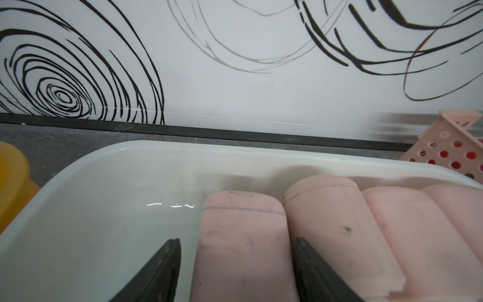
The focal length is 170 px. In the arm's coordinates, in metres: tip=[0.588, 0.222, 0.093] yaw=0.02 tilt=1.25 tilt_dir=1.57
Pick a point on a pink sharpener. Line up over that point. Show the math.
Pink sharpener: at (242, 222)
Spot straight below the gripper: (237, 246)
Gap right in the picture: about 0.002 m
Gap up in the picture: about 0.010 m
Picture right, in the arm's axes = (cos(yaw), sin(yaw)) = (cos(0.02), sin(0.02)) = (1.000, 0.020)
Picture up, in the arm's axes = (-sin(yaw), cos(yaw)) = (-0.020, 1.000)
Move = gap right * picture right + gap up * picture up = 0.002 * (1.000, 0.020) + 0.010 * (-0.020, 1.000) = (0.002, 0.010) m
New position = tip + move = (0.588, 0.222) + (0.002, 0.010) = (0.590, 0.232) m
Length of the move = sqrt(0.002^2 + 0.010^2) = 0.010 m
Already lined up (within 0.02 m)? 0.010 < 0.02, so yes
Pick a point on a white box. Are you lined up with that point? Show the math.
White box: at (156, 147)
Spot straight below the gripper: (237, 246)
Gap right in the picture: about -0.067 m
Gap up in the picture: about 0.066 m
Picture right, in the arm's axes = (cos(yaw), sin(yaw)) = (cos(0.02), sin(0.02)) = (1.000, 0.020)
Picture up, in the arm's axes = (-sin(yaw), cos(yaw)) = (-0.020, 1.000)
Move = gap right * picture right + gap up * picture up = -0.067 * (1.000, 0.020) + 0.066 * (-0.020, 1.000) = (-0.068, 0.065) m
New position = tip + move = (0.588, 0.222) + (-0.068, 0.065) = (0.520, 0.287) m
Length of the move = sqrt((-0.068)^2 + 0.065^2) = 0.094 m
Lined up (within 0.02 m)? 0.094 >= 0.02, so no
